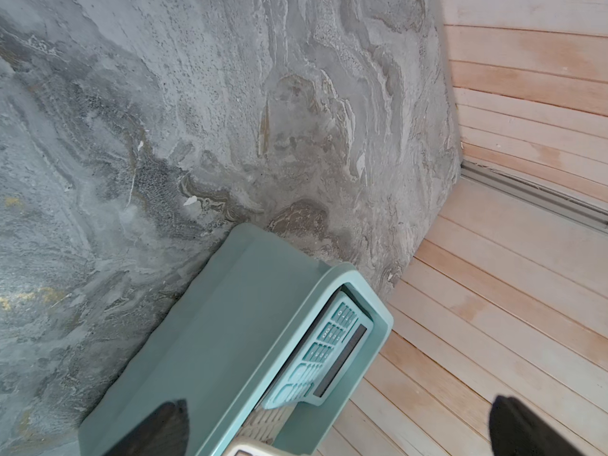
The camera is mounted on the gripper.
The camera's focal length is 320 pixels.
Work out how far the gripper fingertips are from the light teal storage box at 235,328.
19.1 cm
